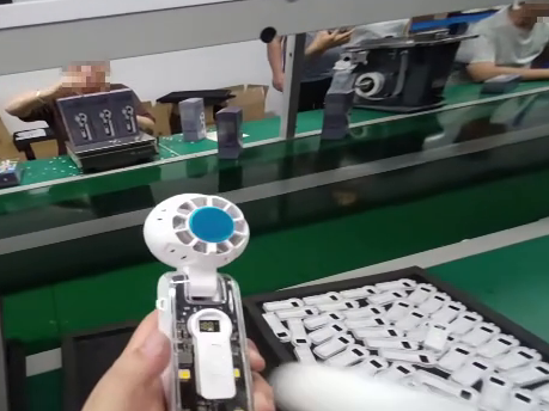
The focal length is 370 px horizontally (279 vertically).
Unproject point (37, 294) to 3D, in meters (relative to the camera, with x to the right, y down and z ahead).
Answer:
(-0.391, 0.202, 0.539)

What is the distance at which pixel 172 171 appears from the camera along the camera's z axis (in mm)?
1411

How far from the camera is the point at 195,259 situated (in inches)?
8.28

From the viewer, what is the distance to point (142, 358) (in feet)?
0.511

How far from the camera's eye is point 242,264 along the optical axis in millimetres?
736

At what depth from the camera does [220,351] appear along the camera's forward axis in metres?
0.192

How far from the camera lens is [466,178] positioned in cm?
197.7

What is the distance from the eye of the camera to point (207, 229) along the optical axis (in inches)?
8.46

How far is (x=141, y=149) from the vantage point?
1178mm

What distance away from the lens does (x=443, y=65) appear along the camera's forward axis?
1.784 m

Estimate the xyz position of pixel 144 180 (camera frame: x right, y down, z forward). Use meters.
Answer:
(-0.478, -0.133, 1.366)
